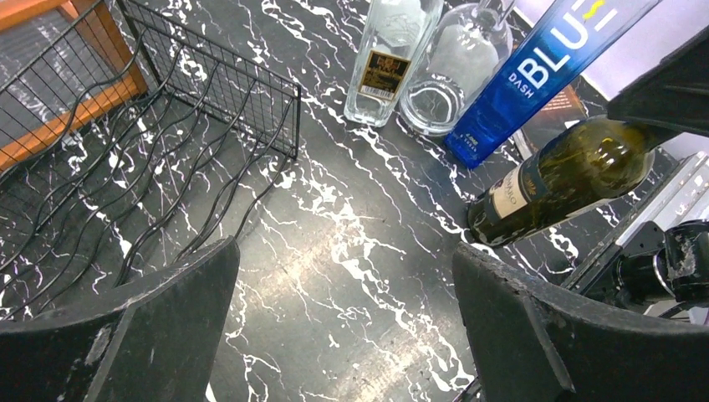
Seen from the wrist camera, if a straight sideways move brings the gripper against the wine bottle seen at (592, 165), which side of the wine bottle seen at (592, 165), right or left, stays untouched?
right

If the gripper visits the wine bottle seen at (592, 165) and then comes home, is the homeward part of the trip rightward as seen from the wrist camera?
no

